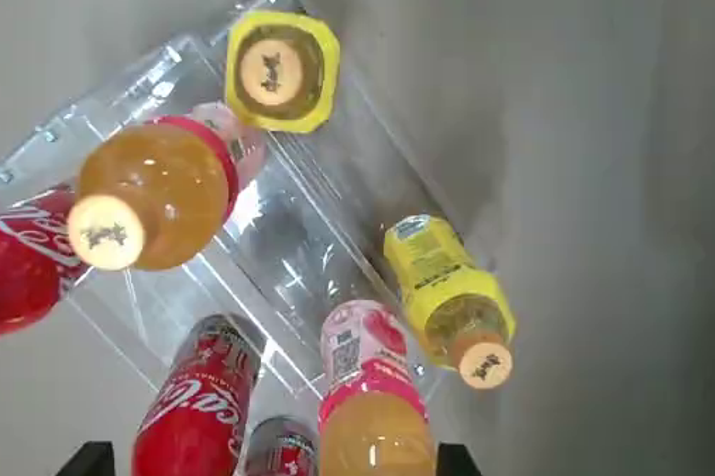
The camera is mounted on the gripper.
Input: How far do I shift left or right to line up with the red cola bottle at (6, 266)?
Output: 0.116 metres left
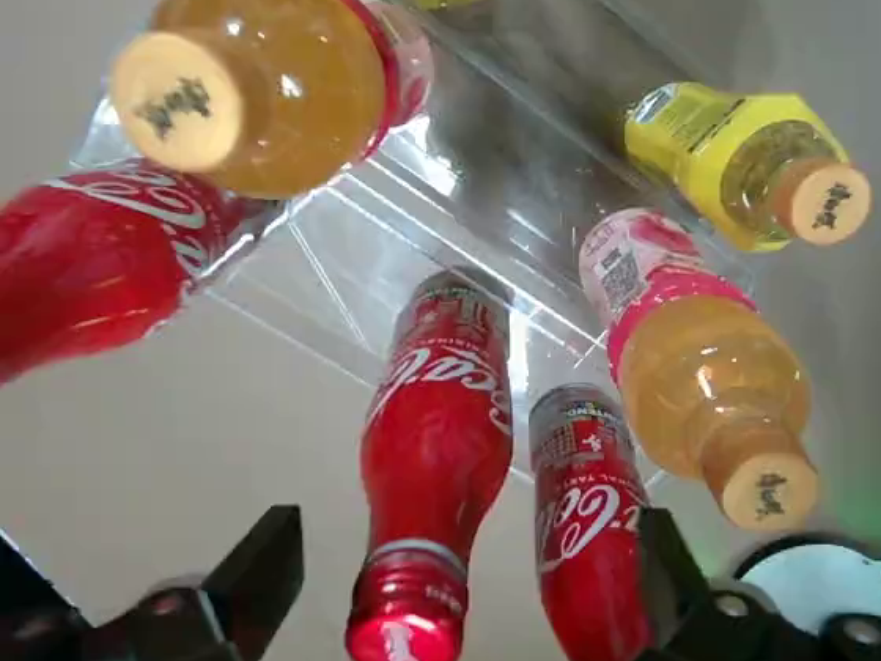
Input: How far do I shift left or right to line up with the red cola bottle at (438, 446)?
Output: 0.013 metres left
